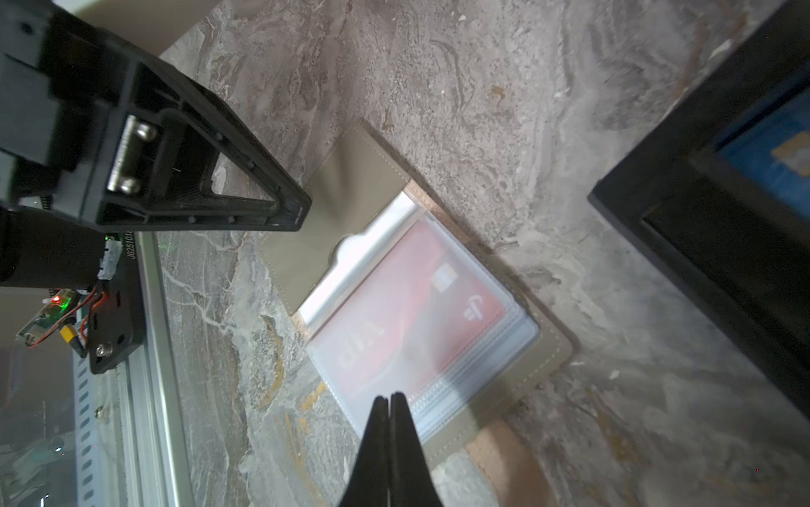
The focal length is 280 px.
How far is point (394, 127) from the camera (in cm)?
16.7
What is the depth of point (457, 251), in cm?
12.5
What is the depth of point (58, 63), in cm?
9.2
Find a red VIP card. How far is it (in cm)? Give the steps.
Position in the image: (423, 307)
Edge pixels: (338, 390), (468, 260)
Size in the image = √((468 - 338)² + (390 - 260)²) = 184 px
Real size ≈ 8.6 cm
Distance = focal length · real size / size in the image = 280 · 8.6 / 184 = 13.1 cm
